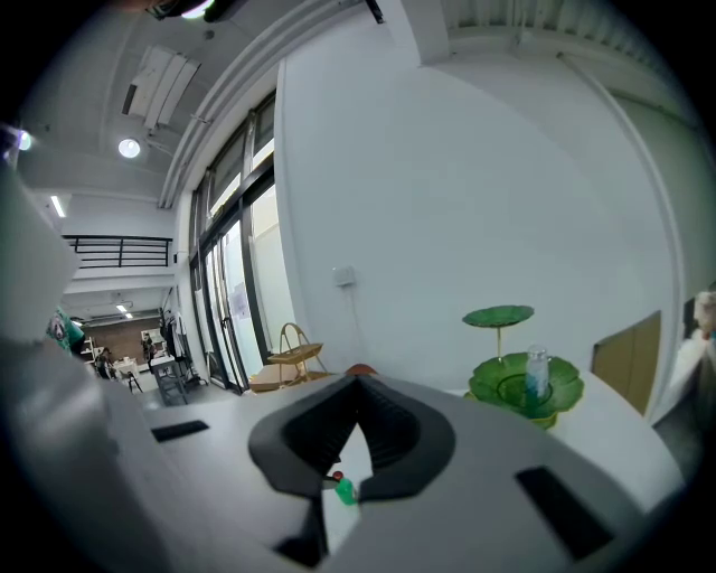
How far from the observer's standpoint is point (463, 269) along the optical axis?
58.2 centimetres

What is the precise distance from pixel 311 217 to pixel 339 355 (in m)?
0.76

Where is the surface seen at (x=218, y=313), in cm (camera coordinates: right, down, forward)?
(-206.3, 36.3, 204.8)

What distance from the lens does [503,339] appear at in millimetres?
518

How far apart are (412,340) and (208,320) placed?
315.3 centimetres

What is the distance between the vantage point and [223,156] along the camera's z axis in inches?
87.12

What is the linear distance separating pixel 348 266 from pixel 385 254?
0.612 feet

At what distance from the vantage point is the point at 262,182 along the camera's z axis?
1.49 metres

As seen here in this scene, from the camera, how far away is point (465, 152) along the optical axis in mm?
525

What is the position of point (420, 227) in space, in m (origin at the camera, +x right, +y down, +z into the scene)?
(0.245, -0.249, 0.641)

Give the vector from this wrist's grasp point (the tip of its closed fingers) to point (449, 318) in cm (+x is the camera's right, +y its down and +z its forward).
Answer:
(35.9, 6.2, 50.8)

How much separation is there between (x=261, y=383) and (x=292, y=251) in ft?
2.49

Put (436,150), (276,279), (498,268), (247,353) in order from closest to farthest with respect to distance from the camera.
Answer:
(498,268)
(436,150)
(276,279)
(247,353)

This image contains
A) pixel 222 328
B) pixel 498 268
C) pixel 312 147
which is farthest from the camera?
pixel 222 328

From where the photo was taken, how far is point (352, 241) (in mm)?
773

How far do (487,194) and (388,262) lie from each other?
49.2 centimetres

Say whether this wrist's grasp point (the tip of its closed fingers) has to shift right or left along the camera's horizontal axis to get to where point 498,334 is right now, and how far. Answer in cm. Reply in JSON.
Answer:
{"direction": "right", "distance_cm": 34.6}

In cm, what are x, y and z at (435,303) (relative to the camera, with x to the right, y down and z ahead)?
(30.1, 5.8, 63.5)

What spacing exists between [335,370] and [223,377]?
9.160ft

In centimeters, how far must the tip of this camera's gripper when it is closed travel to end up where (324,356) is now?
86.9

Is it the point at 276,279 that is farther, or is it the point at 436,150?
the point at 276,279

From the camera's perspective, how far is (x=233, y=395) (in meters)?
2.08

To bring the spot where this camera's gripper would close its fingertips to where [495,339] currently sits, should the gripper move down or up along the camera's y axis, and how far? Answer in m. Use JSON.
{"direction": "down", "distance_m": 0.142}

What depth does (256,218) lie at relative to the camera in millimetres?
1644

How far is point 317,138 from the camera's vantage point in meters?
0.83

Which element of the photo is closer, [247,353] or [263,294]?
[263,294]

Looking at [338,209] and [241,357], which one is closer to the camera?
[338,209]
